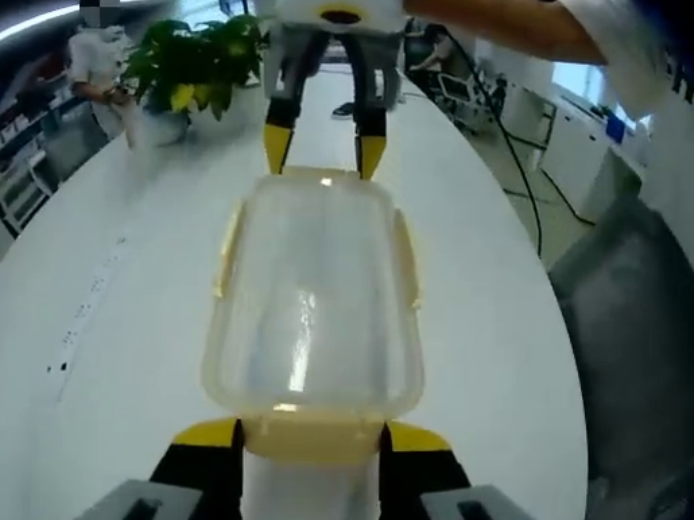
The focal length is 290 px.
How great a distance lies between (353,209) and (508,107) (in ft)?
11.20

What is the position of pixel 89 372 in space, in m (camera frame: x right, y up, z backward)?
(-0.275, -0.115, -0.193)

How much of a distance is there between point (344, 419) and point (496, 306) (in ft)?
0.76

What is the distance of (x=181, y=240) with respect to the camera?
0.33 metres

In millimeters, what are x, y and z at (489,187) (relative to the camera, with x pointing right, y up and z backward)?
(246, 127, -434)

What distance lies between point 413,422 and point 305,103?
82.6 centimetres

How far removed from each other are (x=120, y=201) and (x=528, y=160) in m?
3.55

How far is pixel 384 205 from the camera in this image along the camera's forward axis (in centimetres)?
20.7

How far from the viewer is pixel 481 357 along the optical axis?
9.12 inches

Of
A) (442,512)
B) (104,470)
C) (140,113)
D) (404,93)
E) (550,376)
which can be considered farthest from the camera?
(404,93)

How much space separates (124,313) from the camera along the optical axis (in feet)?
0.82

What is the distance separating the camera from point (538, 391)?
20.4 centimetres

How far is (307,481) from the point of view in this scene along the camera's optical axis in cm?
15.9

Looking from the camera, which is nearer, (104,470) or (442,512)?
(442,512)

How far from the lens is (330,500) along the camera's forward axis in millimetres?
149

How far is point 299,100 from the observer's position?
189mm

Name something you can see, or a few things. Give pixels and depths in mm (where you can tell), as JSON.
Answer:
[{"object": "smooth white desk", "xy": [88, 319], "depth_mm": 237}, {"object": "container", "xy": [314, 306]}, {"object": "potted plant", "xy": [198, 63], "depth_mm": 382}]

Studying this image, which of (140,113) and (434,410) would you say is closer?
(434,410)
